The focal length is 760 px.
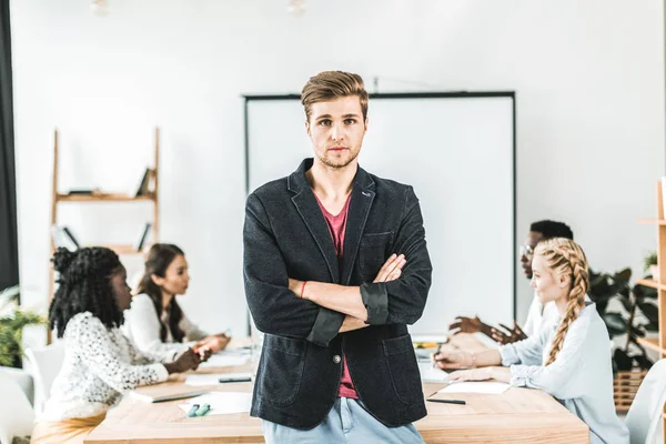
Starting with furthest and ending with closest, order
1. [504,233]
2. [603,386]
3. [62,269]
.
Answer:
1. [504,233]
2. [62,269]
3. [603,386]

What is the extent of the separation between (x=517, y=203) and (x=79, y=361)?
2.97 m

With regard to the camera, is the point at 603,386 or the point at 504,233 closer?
the point at 603,386

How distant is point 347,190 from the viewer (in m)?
1.78

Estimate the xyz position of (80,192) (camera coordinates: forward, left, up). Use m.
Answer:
(4.44, 1.48, 0.17)

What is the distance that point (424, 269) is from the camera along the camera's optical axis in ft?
5.82

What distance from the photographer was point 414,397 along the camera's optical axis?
5.48 ft

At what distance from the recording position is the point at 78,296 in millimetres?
2695

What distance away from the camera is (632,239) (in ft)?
15.6

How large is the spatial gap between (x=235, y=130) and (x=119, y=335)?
214 centimetres

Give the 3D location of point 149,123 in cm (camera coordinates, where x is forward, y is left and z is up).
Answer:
(472, 114, 61)

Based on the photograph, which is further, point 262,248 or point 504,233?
point 504,233

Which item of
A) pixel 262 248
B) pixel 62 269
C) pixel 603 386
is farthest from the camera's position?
pixel 62 269

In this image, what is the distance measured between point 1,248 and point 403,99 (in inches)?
102

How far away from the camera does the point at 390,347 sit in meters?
1.67

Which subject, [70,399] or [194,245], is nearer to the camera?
[70,399]

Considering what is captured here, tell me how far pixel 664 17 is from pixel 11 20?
4052 millimetres

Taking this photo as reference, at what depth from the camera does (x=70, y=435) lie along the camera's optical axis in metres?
2.51

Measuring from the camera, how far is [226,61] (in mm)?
4703

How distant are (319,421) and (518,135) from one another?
345 centimetres

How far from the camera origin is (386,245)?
176 centimetres

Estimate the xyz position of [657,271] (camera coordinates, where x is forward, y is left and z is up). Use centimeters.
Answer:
(363, -155, -24)

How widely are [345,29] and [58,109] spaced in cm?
186
